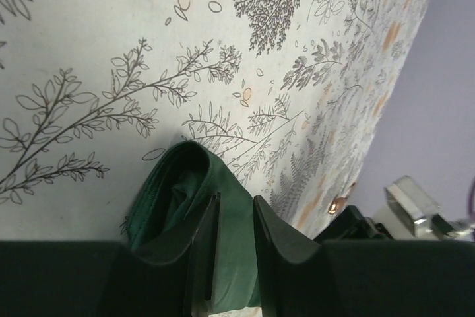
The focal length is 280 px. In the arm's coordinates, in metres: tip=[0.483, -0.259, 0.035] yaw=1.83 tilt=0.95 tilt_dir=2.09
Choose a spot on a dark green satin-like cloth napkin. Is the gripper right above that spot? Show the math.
Dark green satin-like cloth napkin: pixel (191, 174)
Going straight down, the gripper lands at: (228, 194)
Error right in the image ≈ -0.015 m
Error up in the image ≈ 0.020 m
Image right, in the arm's axes = (cos(yaw), sin(yaw)) = (cos(1.83), sin(1.83)) = (-0.256, 0.967)
Image up, in the arm's axes = (-sin(yaw), cos(yaw)) = (-0.967, -0.256)
Move = error right × image right + error up × image up = -0.015 × (-0.256, 0.967) + 0.020 × (-0.967, -0.256) = (-0.015, -0.020) m
New position = tip + move = (0.483, -0.259) + (-0.015, -0.020) = (0.468, -0.279) m
Distance to move = √((-0.015)² + (-0.020)²) = 0.025 m
Lined up (within 0.02 m)? 0.025 ≥ 0.02, so no
